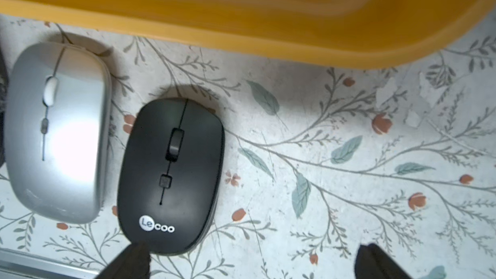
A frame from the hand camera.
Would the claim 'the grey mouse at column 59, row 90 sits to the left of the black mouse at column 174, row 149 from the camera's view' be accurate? Yes
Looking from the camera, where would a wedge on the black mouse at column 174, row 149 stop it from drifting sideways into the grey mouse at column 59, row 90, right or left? Left
